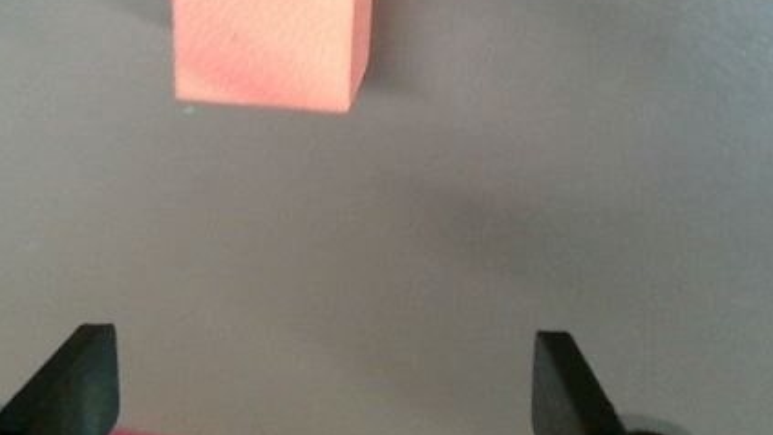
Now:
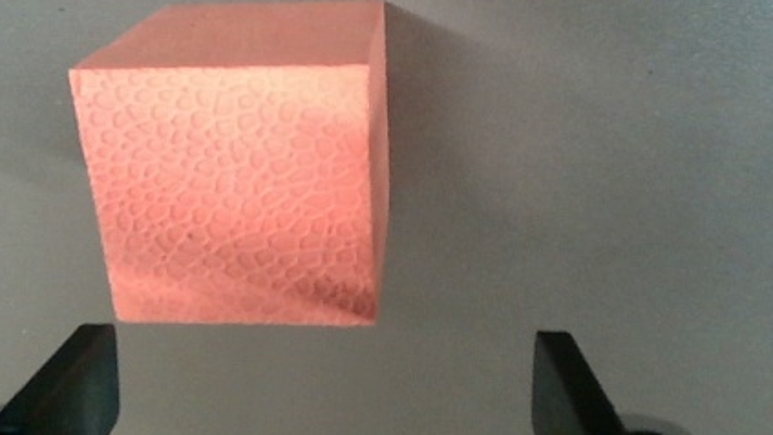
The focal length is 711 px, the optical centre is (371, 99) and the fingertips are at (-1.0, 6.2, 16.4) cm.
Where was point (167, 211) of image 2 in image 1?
[221, 18]
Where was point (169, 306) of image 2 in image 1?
[212, 86]
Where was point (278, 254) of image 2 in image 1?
[289, 55]
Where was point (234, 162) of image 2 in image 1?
out of view
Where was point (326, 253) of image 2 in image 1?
[320, 56]
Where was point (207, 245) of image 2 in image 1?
[244, 45]
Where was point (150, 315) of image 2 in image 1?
[199, 93]
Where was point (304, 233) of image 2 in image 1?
[308, 40]
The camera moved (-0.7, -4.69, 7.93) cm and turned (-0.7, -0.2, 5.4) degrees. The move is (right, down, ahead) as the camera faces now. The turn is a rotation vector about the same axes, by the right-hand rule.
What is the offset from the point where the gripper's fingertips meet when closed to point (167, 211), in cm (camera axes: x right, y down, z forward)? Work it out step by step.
Match in image 1: (221, 18)
Lens distortion: small
Without the rotation = (221, 18) rotated by (0.7, 0.2, -5.4) degrees = (216, 24)
Disparity in y = 24 − 211 = -187 px
Pixels from centre = 24 − 99 = -75 px
Depth = (focal length × move down − pixels from centre × move ahead) ÷ disparity = (711 × (-4.69) − (-75) × 7.93) ÷ (-187) = (-3334.59 − (-594.75)) ÷ (-187) = -2739.84 ÷ (-187) = 14.7 cm
Right of the camera = (x − centre x) × depth ÷ focal length = (167 − 371) × 14.7 ÷ 711 = -4.2 cm
Down from the camera = (y − centre y) × depth ÷ focal length = (211 − 99) × 14.7 ÷ 711 = 2.3 cm
From the fingertips = (right, down, depth) − fingertips = (-4.2, 2.3, 14.7) − (-1.0, 6.2, 16.4) = (-3.2, -3.9, -1.7) cm
Between the fingers? no
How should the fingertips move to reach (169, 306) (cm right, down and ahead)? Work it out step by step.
Match in image 1: (212, 86)
Lens distortion: small
Without the rotation = (212, 86) rotated by (0.7, 0.2, -5.4) degrees = (214, 92)
Disparity in y = 92 − 306 = -214 px
Pixels from centre = 92 − 99 = -7 px
Depth = (focal length × move down − pixels from centre × move ahead) ÷ disparity = (711 × (-4.69) − (-7) × 7.93) ÷ (-214) = (-3334.59 − (-55.51)) ÷ (-214) = -3279.08 ÷ (-214) = 15.3 cm
Right of the camera = (x − centre x) × depth ÷ focal length = (169 − 371) × 15.3 ÷ 711 = -4.3 cm
Down from the camera = (y − centre y) × depth ÷ focal length = (306 − 99) × 15.3 ÷ 711 = 4.5 cm
From the fingertips = (right, down, depth) − fingertips = (-4.3, 4.5, 15.3) − (-1.0, 6.2, 16.4) = (-3.3, -1.7, -1.1) cm
Between the fingers? no
